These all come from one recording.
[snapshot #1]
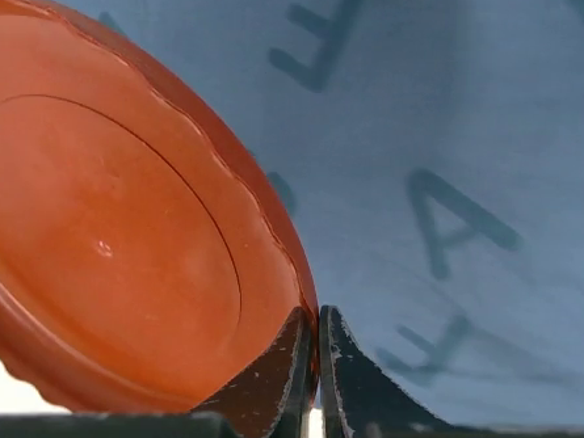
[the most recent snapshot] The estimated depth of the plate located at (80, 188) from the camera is 7 inches.
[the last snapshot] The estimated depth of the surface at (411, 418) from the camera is 3 inches.
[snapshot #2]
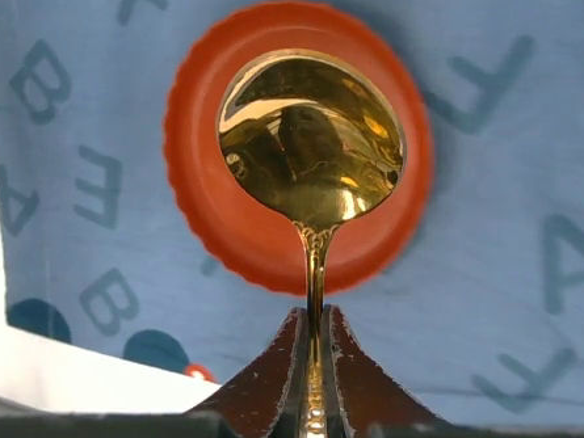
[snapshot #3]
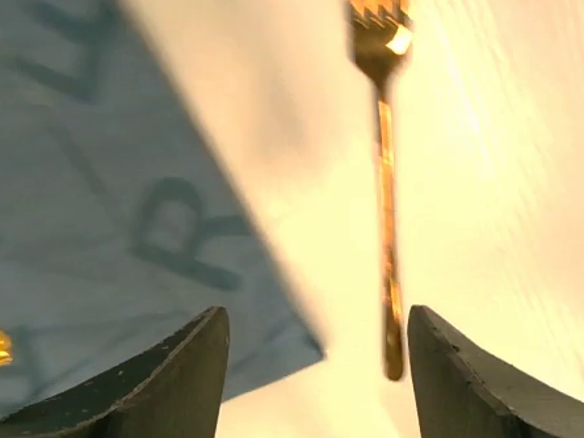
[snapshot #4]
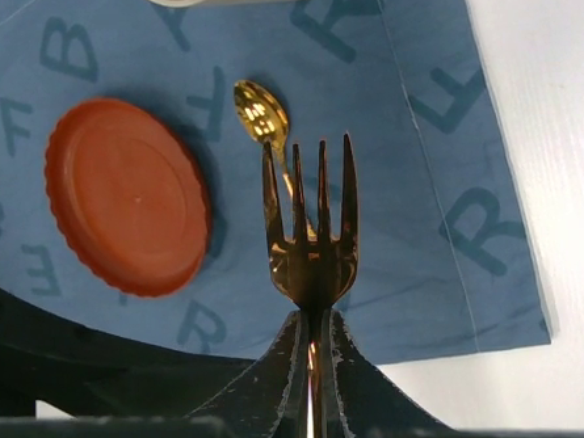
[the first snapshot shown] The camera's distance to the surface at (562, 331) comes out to 9 inches.
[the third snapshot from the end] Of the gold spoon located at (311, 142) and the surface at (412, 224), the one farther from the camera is the surface at (412, 224).
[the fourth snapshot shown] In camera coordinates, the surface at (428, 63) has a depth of 13 inches.
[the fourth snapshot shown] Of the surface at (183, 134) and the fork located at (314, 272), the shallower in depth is the fork located at (314, 272).
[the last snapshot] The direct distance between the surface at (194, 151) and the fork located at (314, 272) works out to 12 inches.
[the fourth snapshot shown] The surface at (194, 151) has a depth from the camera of 16 inches.
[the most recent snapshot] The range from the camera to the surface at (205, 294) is 18 inches.
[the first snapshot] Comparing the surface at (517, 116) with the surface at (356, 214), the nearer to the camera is the surface at (517, 116).
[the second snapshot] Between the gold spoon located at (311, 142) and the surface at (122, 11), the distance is 10 inches.
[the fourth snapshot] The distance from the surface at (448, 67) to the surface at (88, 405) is 11 inches.
